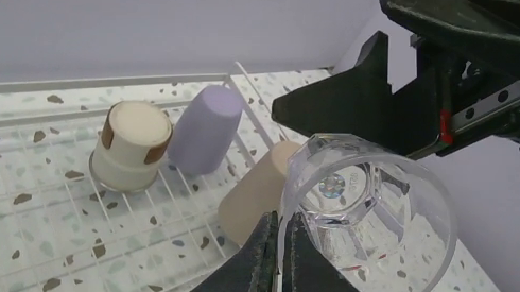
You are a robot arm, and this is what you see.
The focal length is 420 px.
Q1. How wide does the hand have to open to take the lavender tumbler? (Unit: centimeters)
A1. 7

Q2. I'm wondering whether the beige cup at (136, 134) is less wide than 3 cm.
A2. No.

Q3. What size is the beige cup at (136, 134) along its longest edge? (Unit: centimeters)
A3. 10

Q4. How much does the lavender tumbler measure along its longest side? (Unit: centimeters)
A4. 12

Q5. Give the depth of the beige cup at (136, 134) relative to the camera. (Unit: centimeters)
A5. 43

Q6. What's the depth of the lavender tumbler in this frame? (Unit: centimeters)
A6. 49

